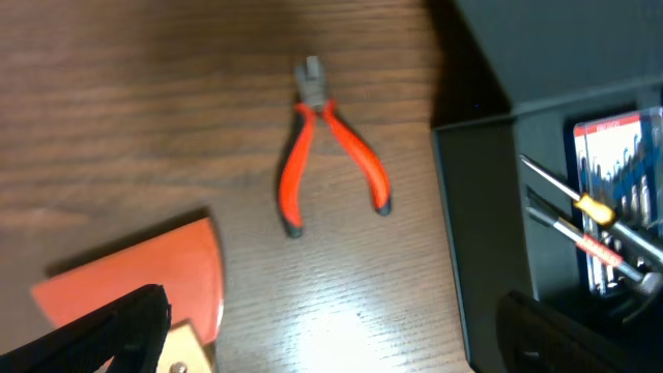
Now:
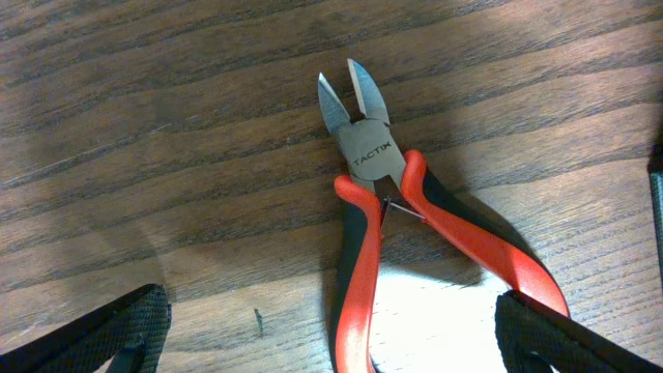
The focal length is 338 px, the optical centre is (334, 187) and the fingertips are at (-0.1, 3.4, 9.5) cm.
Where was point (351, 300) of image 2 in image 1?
[290, 164]
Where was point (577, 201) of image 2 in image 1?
[400, 138]
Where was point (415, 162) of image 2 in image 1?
[332, 104]
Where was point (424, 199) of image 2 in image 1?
[333, 118]
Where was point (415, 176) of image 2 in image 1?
[330, 107]
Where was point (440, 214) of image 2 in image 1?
[338, 128]
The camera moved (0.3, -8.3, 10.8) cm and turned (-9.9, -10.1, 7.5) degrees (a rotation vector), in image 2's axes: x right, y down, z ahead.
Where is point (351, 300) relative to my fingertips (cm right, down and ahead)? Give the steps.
Match in image 1: (290, 164)
Lens distortion: small
Without the rotation = (290, 164) rotated by (9.9, 10.1, -7.5) degrees = (343, 107)
Disparity in y = 107 - 300 = -193 px
Pixels from centre = 107 - 187 = -80 px
Depth = (focal length · move down - pixels from centre · move ahead) / disparity = (338 · (-8.3) - (-80) · 10.8) / (-193) = (-2805.4 - (-864)) / (-193) = -1941.4 / (-193) = 10.1 cm
Right of the camera = (x - centre x) · depth / focal length = (351 - 334) · 10.1 / 338 = 0.5 cm
Down from the camera = (y - centre y) · depth / focal length = (300 - 187) · 10.1 / 338 = 3.4 cm
Offset = (right, down, depth) - fingertips = (0.5, 3.4, 10.1) - (-0.1, 3.4, 9.5) = (0.6, 0.0, 0.6) cm
Between the fingers? yes
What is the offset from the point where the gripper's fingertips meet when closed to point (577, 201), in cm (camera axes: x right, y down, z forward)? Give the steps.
Match in image 1: (400, 138)
Lens distortion: small
Without the rotation = (400, 138) rotated by (9.9, 10.1, -7.5) degrees = (457, 59)
Disparity in y = 59 - 201 = -142 px
Pixels from centre = 59 - 187 = -128 px
Depth = (focal length · move down - pixels from centre · move ahead) / disparity = (338 · (-8.3) - (-128) · 10.8) / (-142) = (-2805.4 - (-1382.4)) / (-142) = -1423 / (-142) = 10.0 cm
Right of the camera = (x - centre x) · depth / focal length = (577 - 334) · 10.0 / 338 = 7.2 cm
Down from the camera = (y - centre y) · depth / focal length = (201 - 187) · 10.0 / 338 = 0.4 cm
Offset = (right, down, depth) - fingertips = (7.2, 0.4, 10.0) - (-0.1, 3.4, 9.5) = (7.3, -3.0, 0.5) cm
Between the fingers? no
